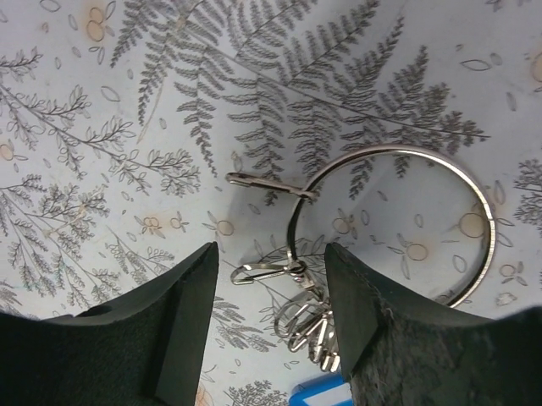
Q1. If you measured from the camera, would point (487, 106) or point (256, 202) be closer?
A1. point (487, 106)

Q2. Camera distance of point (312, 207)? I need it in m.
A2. ~0.15 meters

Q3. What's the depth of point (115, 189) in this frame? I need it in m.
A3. ~0.17 meters

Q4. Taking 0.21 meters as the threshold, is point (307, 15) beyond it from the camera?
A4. no

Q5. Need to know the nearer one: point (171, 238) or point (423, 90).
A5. point (423, 90)

